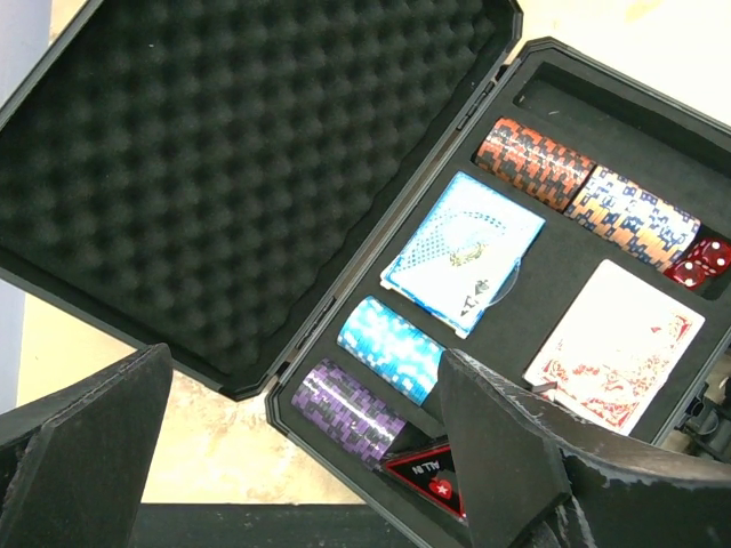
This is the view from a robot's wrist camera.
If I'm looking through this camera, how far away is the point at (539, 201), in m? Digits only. 0.336
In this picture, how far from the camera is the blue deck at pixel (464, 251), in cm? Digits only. 32.2
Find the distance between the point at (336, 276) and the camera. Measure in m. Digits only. 0.343
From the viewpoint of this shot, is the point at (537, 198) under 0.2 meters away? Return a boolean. False
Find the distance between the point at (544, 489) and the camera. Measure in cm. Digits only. 7.9
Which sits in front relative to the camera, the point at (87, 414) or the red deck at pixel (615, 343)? point at (87, 414)
